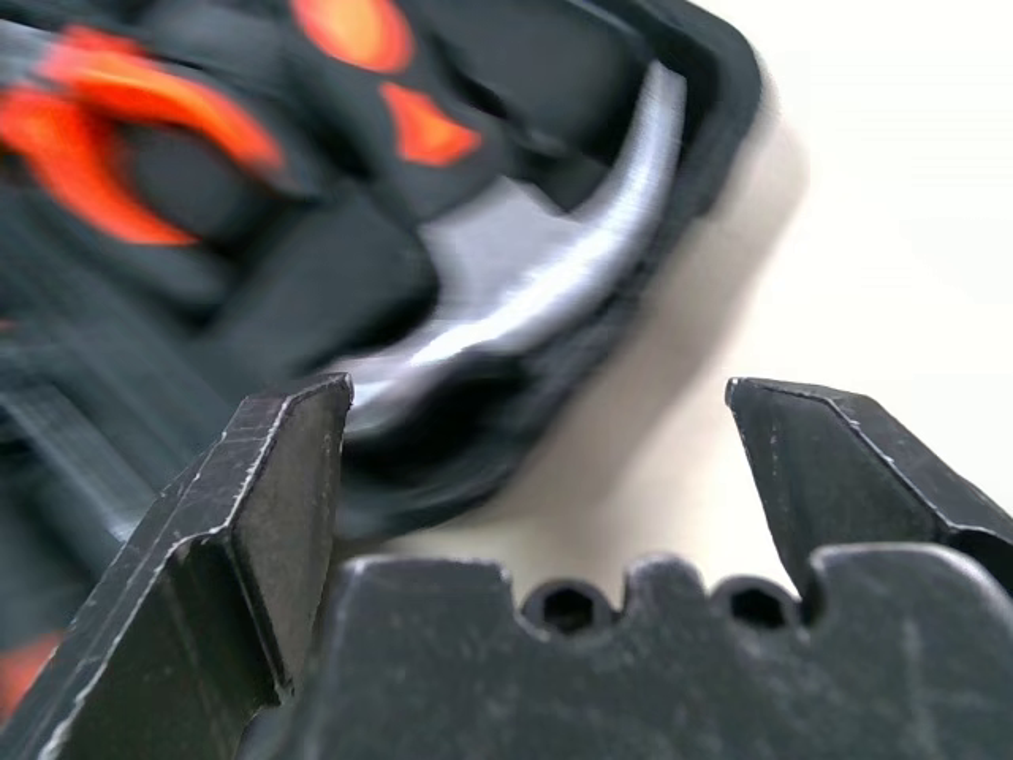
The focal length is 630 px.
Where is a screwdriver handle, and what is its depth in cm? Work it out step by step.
Location: (368, 62)
Edges: (337, 130), (436, 57)
Size in the image = sqrt((436 - 337)^2 + (130 - 57)^2) = 123 px
True size: about 3.4 cm
Depth = focal length * true size / size in the image = 630 * 3.4 / 123 = 17.4 cm
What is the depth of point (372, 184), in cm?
16.2
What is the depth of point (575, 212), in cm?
15.7
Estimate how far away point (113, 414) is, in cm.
14.9
